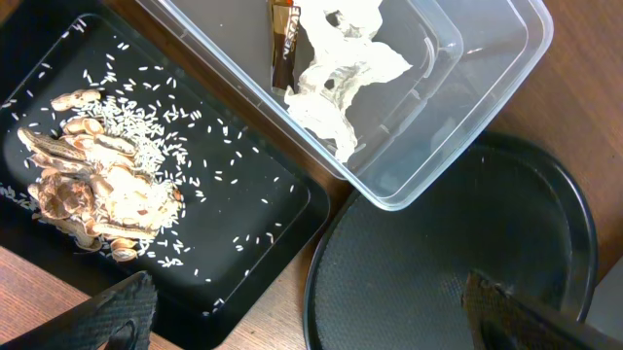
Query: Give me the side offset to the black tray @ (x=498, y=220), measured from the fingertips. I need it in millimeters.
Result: 217 millimeters to the right
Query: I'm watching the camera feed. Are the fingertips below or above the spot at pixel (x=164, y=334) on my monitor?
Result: Above
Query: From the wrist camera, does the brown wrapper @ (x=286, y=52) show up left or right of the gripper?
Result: Left
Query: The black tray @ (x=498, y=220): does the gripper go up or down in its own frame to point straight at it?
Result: Down
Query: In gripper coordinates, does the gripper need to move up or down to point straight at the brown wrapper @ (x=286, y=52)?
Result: Up
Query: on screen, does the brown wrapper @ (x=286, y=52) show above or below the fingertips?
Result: Above
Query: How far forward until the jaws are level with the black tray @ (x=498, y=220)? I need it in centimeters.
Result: 23.8 centimeters
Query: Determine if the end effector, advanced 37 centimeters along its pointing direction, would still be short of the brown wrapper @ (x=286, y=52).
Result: No
